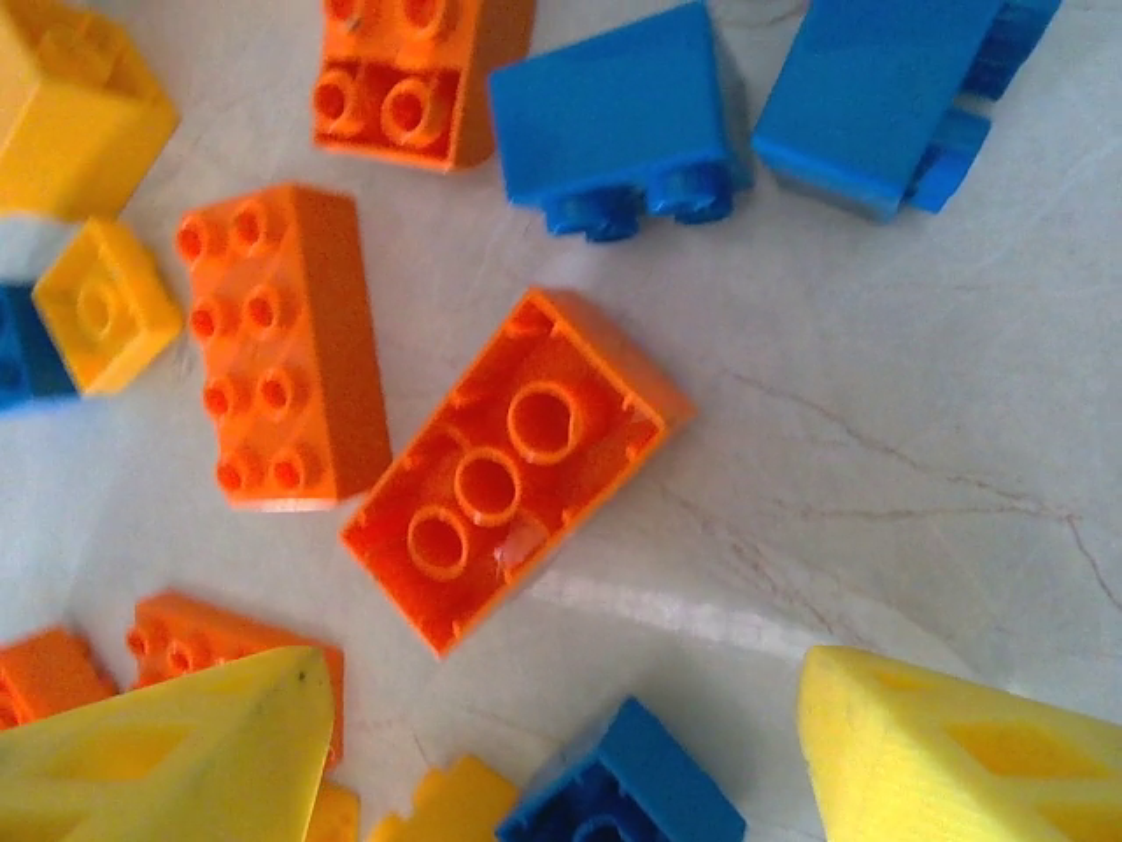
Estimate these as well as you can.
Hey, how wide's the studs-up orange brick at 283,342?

Somewhere near 36 mm.

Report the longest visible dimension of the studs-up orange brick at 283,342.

close to 63 mm

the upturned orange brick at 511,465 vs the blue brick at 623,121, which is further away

The upturned orange brick, by depth.

